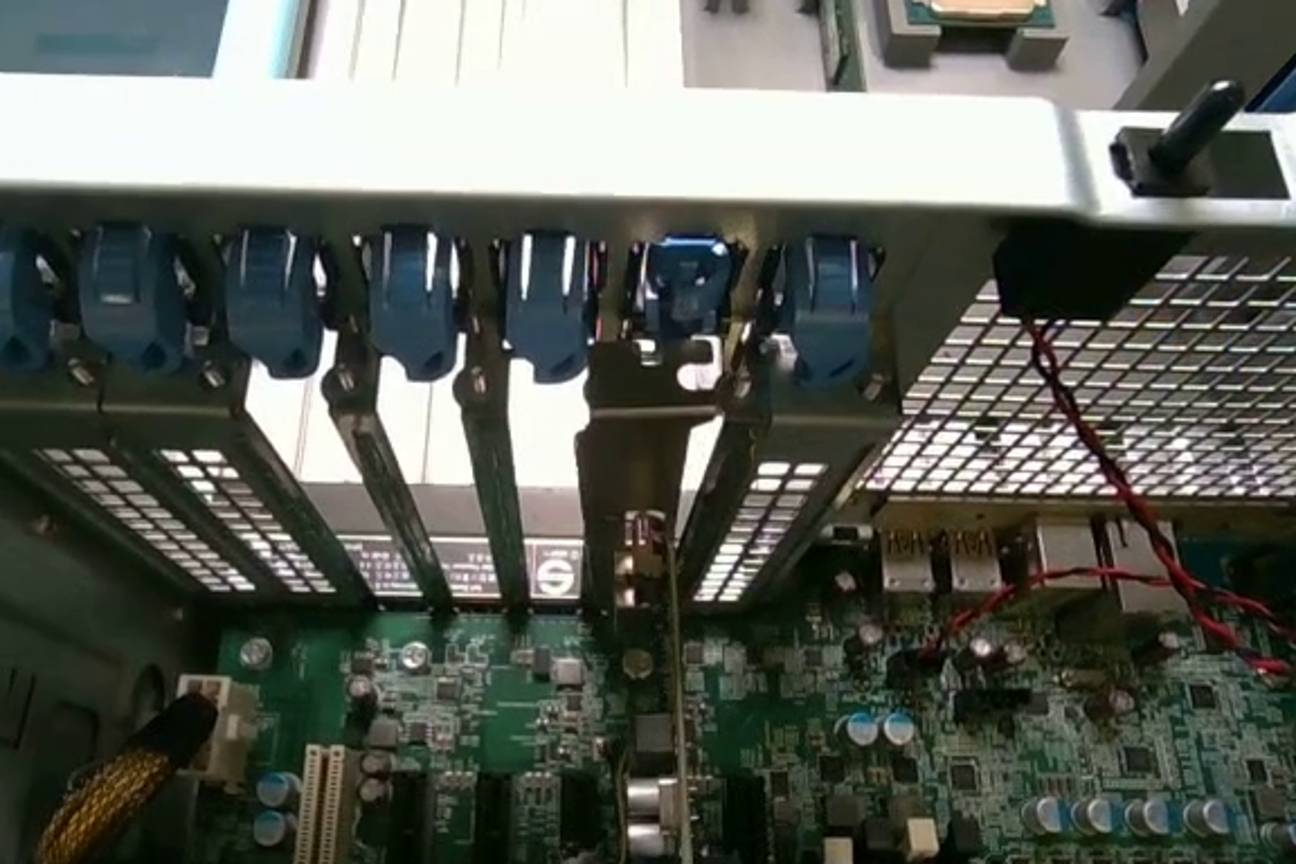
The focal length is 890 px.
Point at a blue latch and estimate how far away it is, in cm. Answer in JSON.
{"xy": [545, 318], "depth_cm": 12.7}
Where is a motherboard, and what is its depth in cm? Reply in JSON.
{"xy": [1051, 797], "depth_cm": 21.8}
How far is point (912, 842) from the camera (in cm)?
20.1
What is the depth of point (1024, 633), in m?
0.24
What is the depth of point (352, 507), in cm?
24.8
